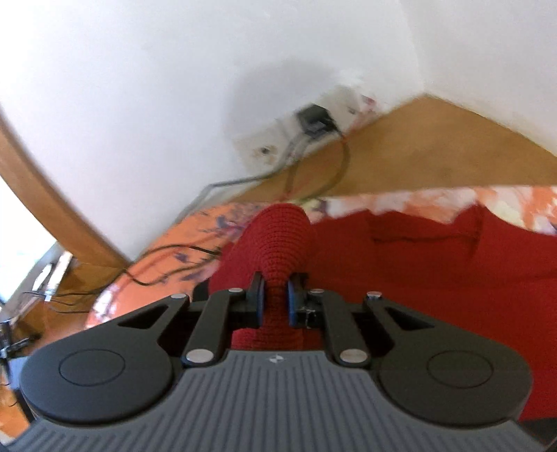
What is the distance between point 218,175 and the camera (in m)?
0.47

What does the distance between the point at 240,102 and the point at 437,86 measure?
0.40 meters

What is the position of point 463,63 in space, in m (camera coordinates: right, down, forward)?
(0.325, -0.274, 0.307)

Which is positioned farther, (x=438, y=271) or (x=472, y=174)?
(x=472, y=174)

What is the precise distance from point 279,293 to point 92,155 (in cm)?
43.8

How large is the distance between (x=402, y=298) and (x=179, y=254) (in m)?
0.35

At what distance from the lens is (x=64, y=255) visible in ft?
1.61

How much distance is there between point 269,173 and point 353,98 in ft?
0.67

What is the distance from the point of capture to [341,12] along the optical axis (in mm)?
338

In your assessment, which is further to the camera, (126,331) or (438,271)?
(438,271)

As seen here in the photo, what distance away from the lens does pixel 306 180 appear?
1.406ft

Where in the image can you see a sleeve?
(282, 240)

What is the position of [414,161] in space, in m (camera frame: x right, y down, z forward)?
(0.206, -0.087, 0.351)

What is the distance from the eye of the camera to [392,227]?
26.7cm

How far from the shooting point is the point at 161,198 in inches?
18.07

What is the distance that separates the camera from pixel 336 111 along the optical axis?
0.43 m

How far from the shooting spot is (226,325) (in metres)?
0.07

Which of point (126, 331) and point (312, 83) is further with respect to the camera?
point (312, 83)
